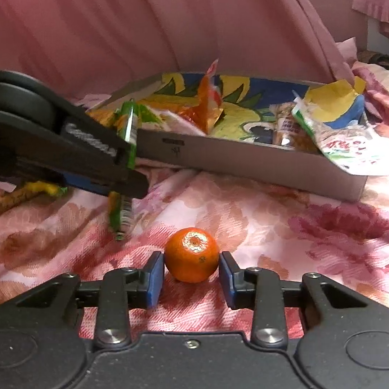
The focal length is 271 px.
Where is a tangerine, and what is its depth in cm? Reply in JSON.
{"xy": [192, 259], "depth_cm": 13.0}
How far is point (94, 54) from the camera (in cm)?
44.2
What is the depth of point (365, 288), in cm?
14.5
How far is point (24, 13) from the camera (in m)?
0.339
